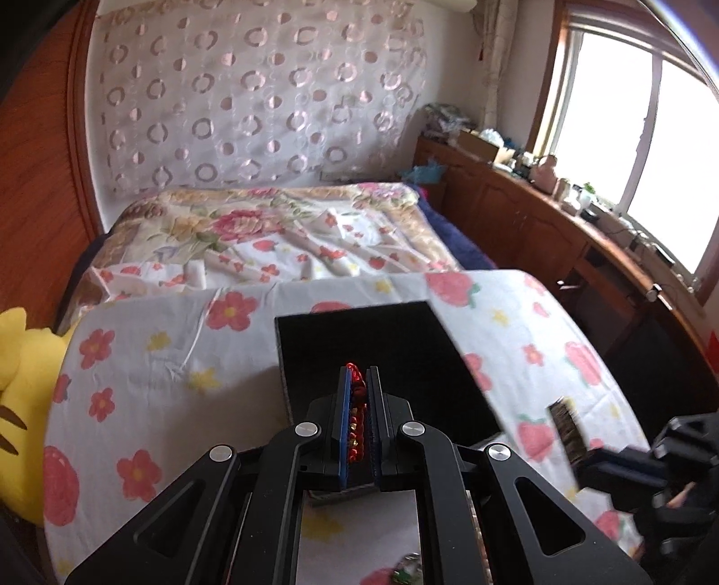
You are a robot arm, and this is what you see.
**How much distance separates the camera from the spot at 532,181? In mm, please. Tell me briefly.**
From the lens, the spot at 532,181 is about 1329mm away.

**Given the spot at 481,398 and the spot at 328,195, return the one closer to the camera. Use a full sentence.**
Between the spot at 481,398 and the spot at 328,195, the one closer to the camera is the spot at 481,398.

**Tell me how far it is between the spot at 494,337 and the spot at 481,398. In mm, please. Use a full sentence.**
Measured point to point, the spot at 494,337 and the spot at 481,398 are 150mm apart.

**At what distance from the camera does the spot at 230,346 appear? In mm, please. Use a full sentence.**
The estimated depth of the spot at 230,346 from the camera is 233mm.

**At what distance from the camera does the spot at 288,105 appear? In mm, please. Tell me briefly.**
The spot at 288,105 appears at a camera distance of 1420mm.

**If I'm looking through this camera, how far away is the spot at 494,337? In mm, please. Use a full sentence.**
The distance between the camera and the spot at 494,337 comes out to 295mm.

